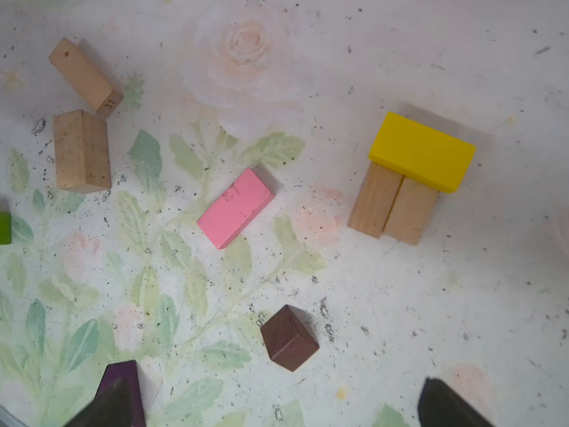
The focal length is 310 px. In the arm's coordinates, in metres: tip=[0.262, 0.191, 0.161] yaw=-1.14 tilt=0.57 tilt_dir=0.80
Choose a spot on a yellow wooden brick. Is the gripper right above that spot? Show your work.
Yellow wooden brick: pixel (422, 151)
Going straight down, the gripper lands at: (315, 301)
Offset right in the picture ~ 0.073 m
Offset up in the picture ~ 0.100 m
Picture right, in the arm's axes = (cos(yaw), sin(yaw)) = (cos(-1.14), sin(-1.14)) = (0.418, -0.909)
Picture up, in the arm's axes = (-sin(yaw), cos(yaw)) = (0.909, 0.418)
Move = offset right * picture right + offset up * picture up = 0.073 * (0.418, -0.909) + 0.100 * (0.909, 0.418) = (0.121, -0.025) m
Goal = tip + move = (0.262, 0.191) + (0.121, -0.025) = (0.383, 0.166) m
Distance to move = sqrt(0.121**2 + (-0.025)**2) = 0.124 m
Lined up (within 0.02 m)? 0.124 >= 0.02, so no
